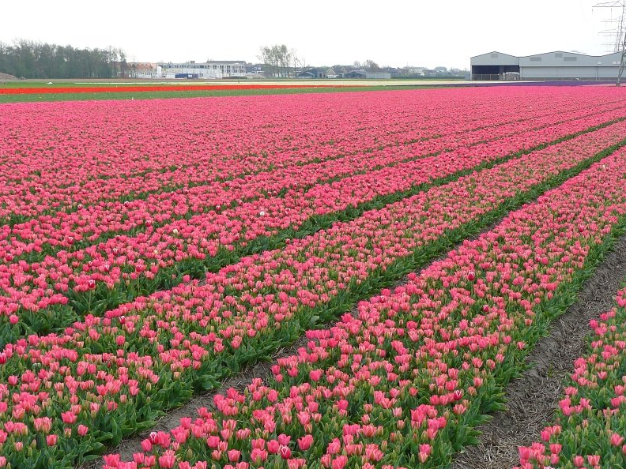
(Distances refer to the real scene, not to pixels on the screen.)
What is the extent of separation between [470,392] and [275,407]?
1.64 meters

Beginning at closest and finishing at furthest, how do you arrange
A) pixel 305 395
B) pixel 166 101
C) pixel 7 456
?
pixel 7 456
pixel 305 395
pixel 166 101

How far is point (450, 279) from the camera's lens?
7331 millimetres

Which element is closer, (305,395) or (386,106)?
(305,395)

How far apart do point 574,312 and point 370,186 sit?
21.3 feet

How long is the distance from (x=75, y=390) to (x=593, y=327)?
5.23 metres

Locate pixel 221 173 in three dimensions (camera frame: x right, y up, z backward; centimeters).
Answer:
(-232, 155, -1415)

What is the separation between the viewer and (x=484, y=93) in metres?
56.3

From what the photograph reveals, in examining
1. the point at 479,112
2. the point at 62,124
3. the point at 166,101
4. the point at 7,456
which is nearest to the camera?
the point at 7,456

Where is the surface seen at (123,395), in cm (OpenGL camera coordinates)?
(-152, -129, -447)

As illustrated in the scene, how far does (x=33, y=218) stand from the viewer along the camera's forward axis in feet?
32.9

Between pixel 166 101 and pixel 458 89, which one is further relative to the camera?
pixel 458 89

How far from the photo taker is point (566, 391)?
4.81m

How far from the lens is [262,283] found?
7097 millimetres

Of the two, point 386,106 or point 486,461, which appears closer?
point 486,461

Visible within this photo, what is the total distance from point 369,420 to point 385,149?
50.6ft

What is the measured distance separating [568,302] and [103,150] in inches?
590

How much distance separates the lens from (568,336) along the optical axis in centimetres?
641

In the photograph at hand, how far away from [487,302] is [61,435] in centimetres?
479

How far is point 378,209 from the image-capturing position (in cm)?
1150

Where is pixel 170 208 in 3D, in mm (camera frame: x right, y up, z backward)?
(-2702, 502, -10563)

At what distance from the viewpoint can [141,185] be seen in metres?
12.8

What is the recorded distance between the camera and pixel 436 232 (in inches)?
371
